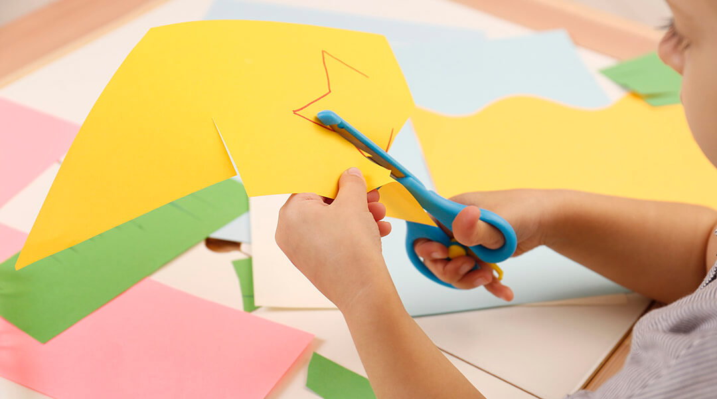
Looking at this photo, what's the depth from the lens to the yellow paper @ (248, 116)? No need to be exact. 52 centimeters
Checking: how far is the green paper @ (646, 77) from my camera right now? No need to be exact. 85 centimeters
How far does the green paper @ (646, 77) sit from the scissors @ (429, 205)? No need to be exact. 38 centimeters
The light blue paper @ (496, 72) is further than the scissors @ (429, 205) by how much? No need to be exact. 29 centimeters
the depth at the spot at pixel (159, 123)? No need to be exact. 50 centimeters
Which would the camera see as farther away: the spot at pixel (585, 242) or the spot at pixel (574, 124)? The spot at pixel (574, 124)
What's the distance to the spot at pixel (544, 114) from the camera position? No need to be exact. 81 centimeters
